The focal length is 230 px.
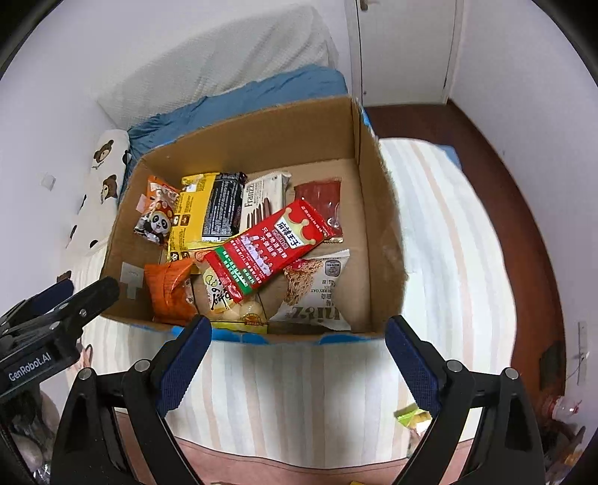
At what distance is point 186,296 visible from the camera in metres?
0.276

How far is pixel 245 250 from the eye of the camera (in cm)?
24.0

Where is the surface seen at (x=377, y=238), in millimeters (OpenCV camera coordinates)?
(80, -15, 220)

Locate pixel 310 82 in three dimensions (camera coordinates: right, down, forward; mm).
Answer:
(67, -869, 938)

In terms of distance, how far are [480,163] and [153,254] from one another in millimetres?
1775

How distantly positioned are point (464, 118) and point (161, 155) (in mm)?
2078

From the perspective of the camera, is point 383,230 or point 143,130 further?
point 143,130

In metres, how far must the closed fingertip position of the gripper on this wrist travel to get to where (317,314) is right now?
0.092

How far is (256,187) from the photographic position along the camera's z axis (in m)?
0.299

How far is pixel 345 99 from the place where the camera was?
216mm

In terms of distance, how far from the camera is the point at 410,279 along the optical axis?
23.7cm

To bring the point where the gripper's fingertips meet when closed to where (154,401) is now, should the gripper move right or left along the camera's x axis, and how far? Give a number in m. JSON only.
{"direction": "left", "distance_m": 0.049}

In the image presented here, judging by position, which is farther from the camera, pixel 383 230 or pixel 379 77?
pixel 379 77

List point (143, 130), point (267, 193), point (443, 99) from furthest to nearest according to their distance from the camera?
point (443, 99) → point (143, 130) → point (267, 193)

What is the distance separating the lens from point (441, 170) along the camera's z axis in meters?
0.286

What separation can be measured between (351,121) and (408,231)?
153 mm

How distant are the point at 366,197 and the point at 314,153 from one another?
0.103 m

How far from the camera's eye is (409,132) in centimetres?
130.0

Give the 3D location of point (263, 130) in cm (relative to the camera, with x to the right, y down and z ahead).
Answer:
(-4.3, -15.7, 26.2)

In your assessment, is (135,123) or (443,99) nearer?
(135,123)

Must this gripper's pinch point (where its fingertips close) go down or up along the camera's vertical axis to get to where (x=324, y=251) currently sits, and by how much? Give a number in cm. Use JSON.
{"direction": "up", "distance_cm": 3.9}

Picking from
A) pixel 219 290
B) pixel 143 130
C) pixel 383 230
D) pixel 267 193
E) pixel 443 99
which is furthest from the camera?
pixel 443 99

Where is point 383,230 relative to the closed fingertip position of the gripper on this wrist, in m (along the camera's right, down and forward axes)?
(0.077, -0.058, 0.069)

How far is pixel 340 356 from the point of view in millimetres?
228

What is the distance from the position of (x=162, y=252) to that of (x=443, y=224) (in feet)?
1.356

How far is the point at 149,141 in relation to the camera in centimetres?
106.8

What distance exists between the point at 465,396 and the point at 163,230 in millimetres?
373
